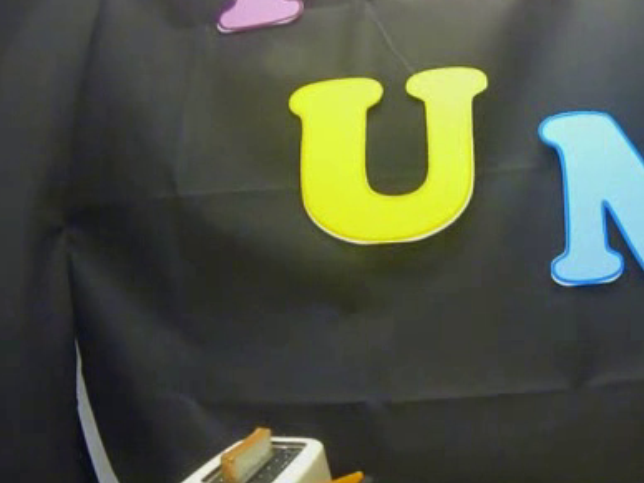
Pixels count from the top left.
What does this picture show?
Colorful cutout letters, including a yellow U and a partly visible blue letter, are on a black backdrop, with the top of what looks like a white toaster holding a slice of bread at the bottom.
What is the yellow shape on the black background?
It is a cutout of the letter U.
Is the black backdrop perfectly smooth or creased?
Creased
Given 1 meter, is the white toaster at (248, 482) nearer the camera than that?
Yes.
If I'm looking through this camera, how far away is the spot at (120, 17), in m? Leave out the unit.
0.997
For the log: distance between the white toaster at (248, 482) and the spot at (180, 268), in m? Leave out the unit.
0.456
